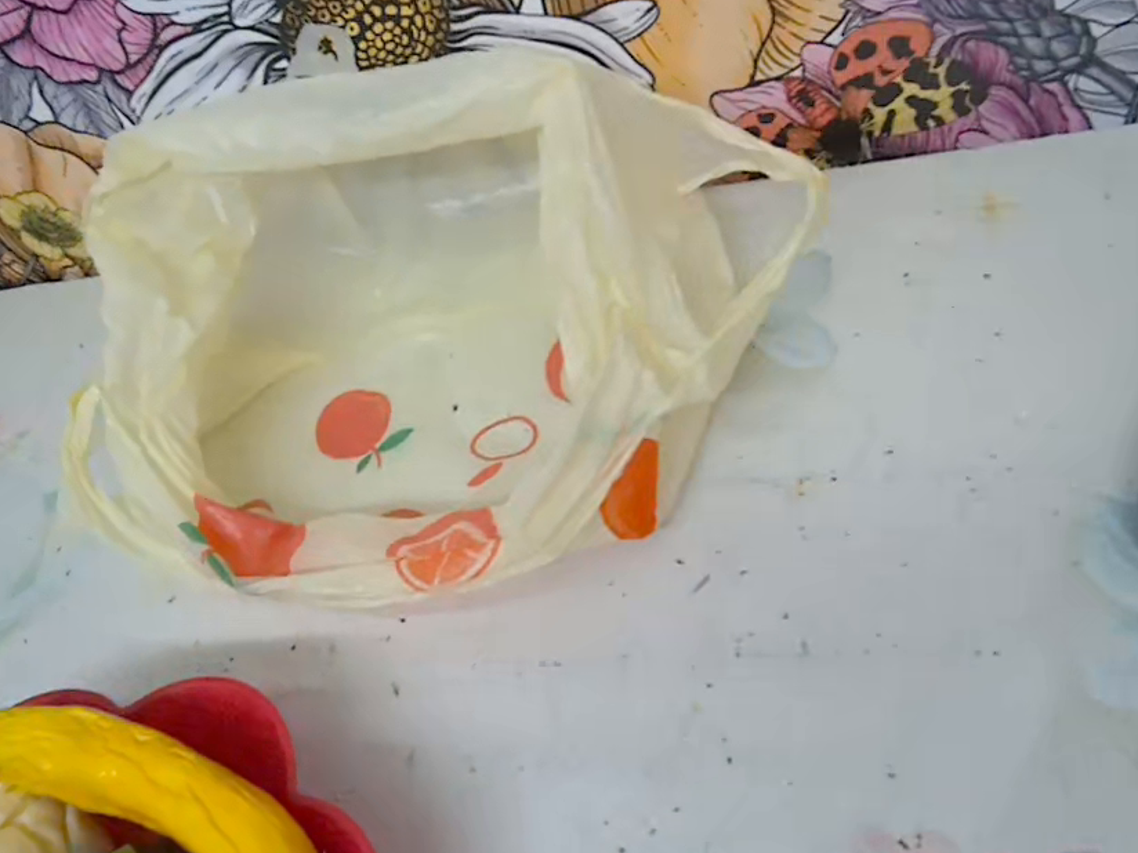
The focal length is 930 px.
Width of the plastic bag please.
11.8in

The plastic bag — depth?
21.8in

